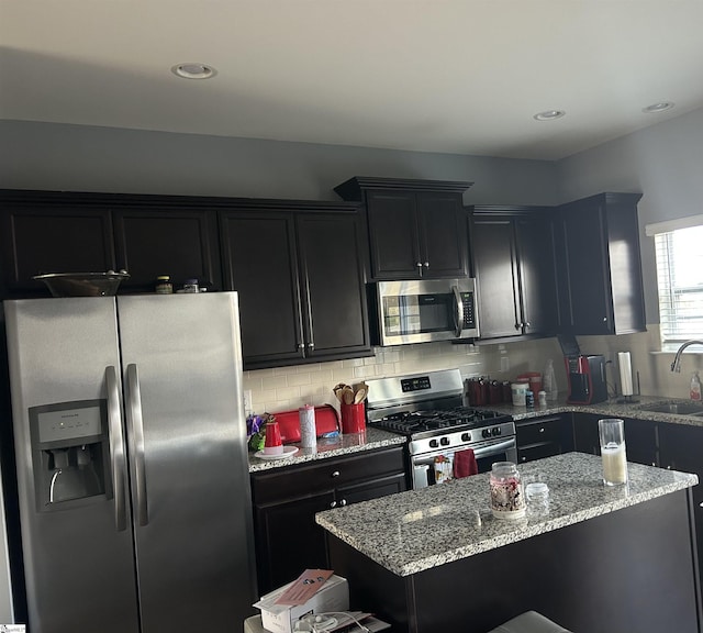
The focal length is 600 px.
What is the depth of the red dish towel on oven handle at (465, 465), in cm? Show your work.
Opposite edges: (465, 449), (465, 477)
Physical size ≈ 14.9 cm
Apparent size = 477 - 449 = 28 px
Depth = focal length * physical size / apparent size = 600 * 14.9 / 28 = 319.3 cm
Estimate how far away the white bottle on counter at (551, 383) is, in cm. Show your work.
Opposite edges: (547, 360), (554, 401)
Physical size ≈ 33.0 cm
Apparent size = sqrt((554 - 547)^2 + (401 - 360)^2) = 42 px
Depth = focal length * physical size / apparent size = 600 * 33.0 / 42 = 471.4 cm
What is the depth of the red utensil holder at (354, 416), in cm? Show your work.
Opposite edges: (352, 403), (352, 434)
Physical size ≈ 19.6 cm
Apparent size = 434 - 403 = 31 px
Depth = focal length * physical size / apparent size = 600 * 19.6 / 31 = 379.4 cm
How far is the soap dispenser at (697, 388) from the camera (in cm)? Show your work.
Opposite edges: (696, 371), (696, 400)
Physical size ≈ 19.4 cm
Apparent size = 400 - 371 = 29 px
Depth = focal length * physical size / apparent size = 600 * 19.4 / 29 = 401.4 cm
